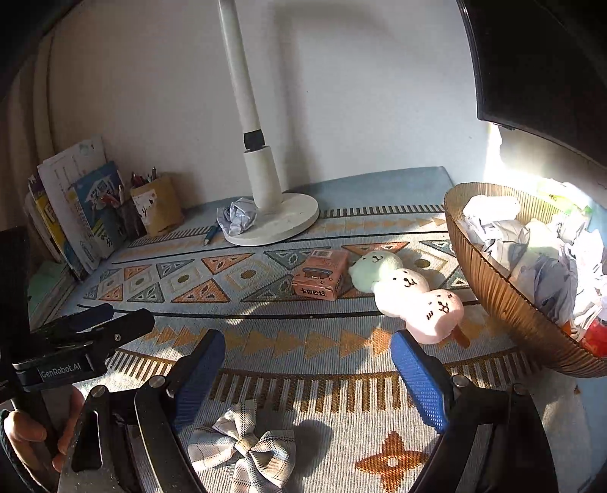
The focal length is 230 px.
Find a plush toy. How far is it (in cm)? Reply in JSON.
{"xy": [374, 266], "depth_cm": 20.4}
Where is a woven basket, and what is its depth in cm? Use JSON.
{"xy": [498, 300], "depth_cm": 10.2}
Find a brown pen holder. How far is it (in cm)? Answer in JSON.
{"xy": [156, 202], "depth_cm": 38.5}
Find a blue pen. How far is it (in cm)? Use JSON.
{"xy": [213, 230], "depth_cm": 37.2}
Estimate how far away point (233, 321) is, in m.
0.217
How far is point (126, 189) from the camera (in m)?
0.395
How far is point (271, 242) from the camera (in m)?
0.308
